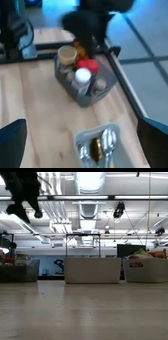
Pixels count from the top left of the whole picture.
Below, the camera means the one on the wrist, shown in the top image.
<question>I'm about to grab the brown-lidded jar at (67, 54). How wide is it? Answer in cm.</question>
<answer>Approximately 5.2 cm.</answer>
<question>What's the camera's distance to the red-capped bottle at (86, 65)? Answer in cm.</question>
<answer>I'd estimate 59.7 cm.</answer>
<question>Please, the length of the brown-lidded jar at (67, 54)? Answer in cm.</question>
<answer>I'd guess 8.7 cm.</answer>
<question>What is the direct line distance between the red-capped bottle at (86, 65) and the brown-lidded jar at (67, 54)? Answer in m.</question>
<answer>Looks like 0.071 m.</answer>
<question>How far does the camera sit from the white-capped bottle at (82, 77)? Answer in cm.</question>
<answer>Looks like 54.4 cm.</answer>
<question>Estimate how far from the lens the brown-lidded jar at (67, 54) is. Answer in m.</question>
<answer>About 0.603 m from the camera.</answer>
